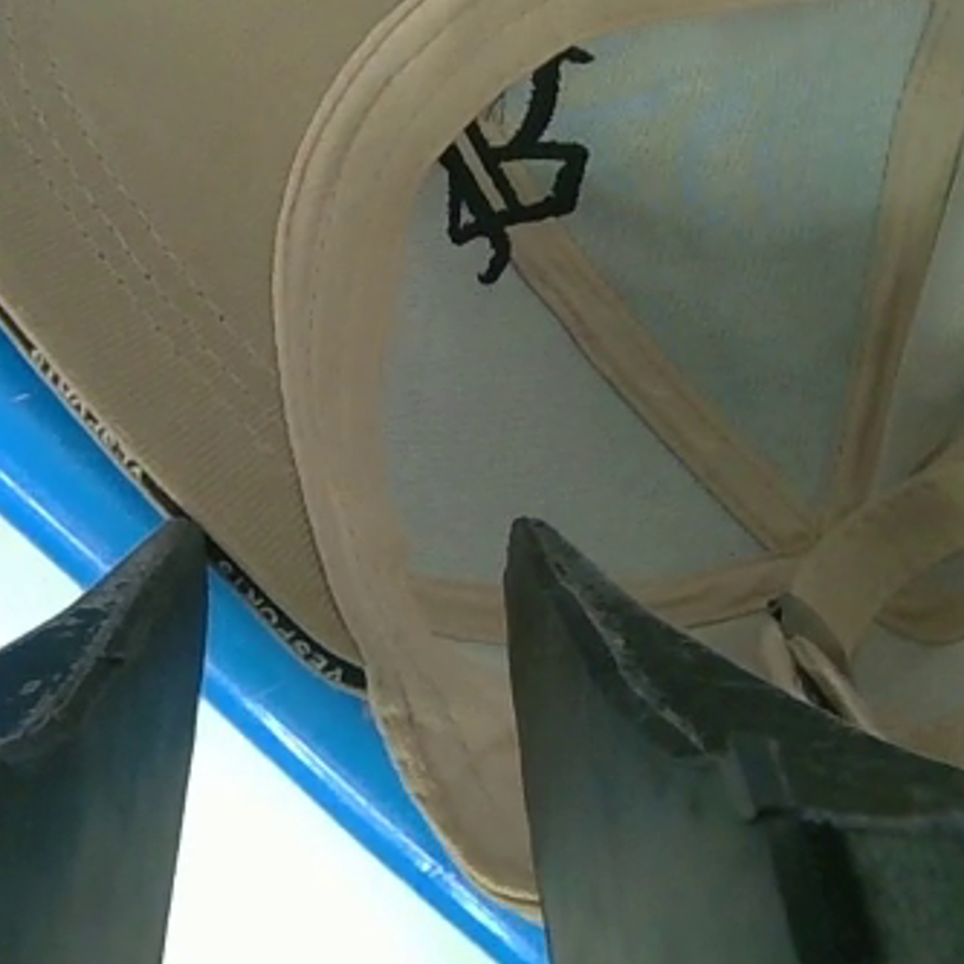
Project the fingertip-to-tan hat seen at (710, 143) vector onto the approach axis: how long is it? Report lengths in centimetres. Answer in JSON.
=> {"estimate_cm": 9.4}
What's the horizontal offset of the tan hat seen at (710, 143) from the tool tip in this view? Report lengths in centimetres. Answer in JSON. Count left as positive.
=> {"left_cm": -6.8}
